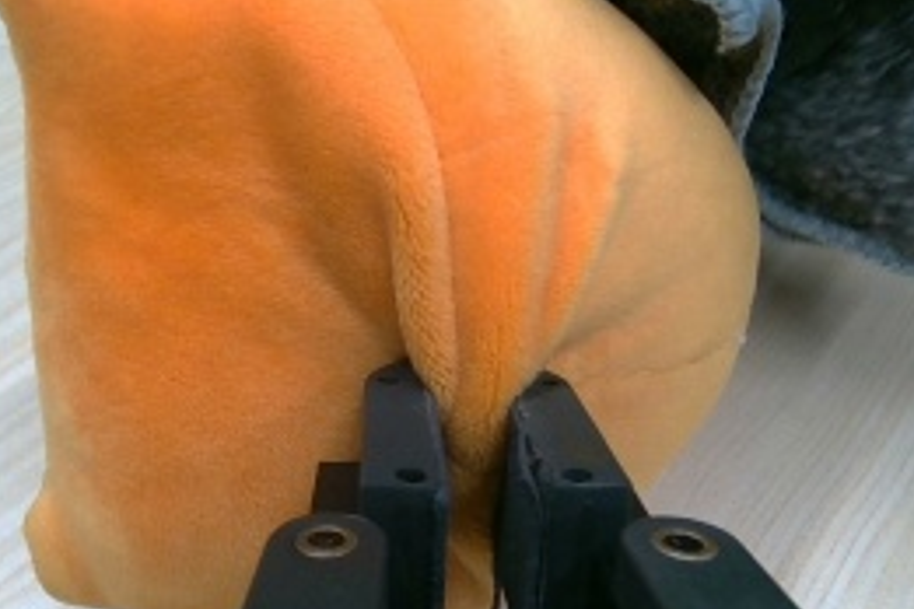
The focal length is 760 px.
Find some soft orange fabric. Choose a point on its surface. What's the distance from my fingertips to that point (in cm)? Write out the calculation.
Where the fingertips would meet: at (465, 431), depth ≈ 11.2 cm
Soft orange fabric: at (376, 166), depth ≈ 8.8 cm
Forward = object depth − fingertip depth = 8.8 − 11.2 = -2.4 cm
Right of the fingertips ≈ -1.3 cm
Down from the fingertips ≈ -3.2 cm
Distance = √(forward² + right² + down²) = √((-2.4)² + (-1.3)² + (-3.2)²) = 4.2 cm
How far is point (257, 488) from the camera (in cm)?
11.0
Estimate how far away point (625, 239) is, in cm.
9.8
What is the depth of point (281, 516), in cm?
11.2
